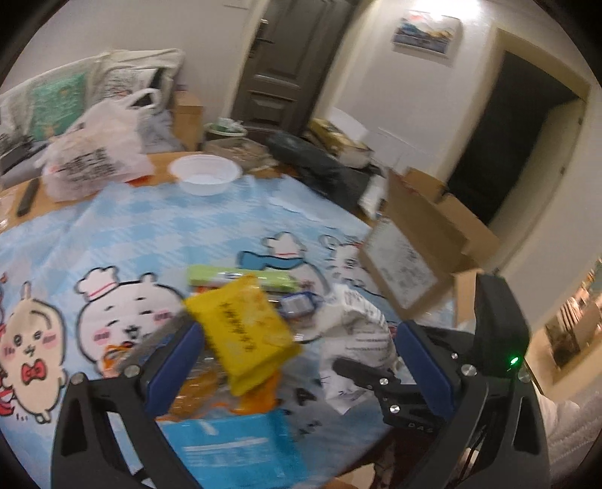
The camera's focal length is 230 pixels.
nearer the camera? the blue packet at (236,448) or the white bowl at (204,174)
blue packet
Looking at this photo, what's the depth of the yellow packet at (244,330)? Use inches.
7.6
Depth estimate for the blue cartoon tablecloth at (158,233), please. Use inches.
11.5
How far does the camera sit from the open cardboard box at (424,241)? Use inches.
10.6
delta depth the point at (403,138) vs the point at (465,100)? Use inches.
20.3
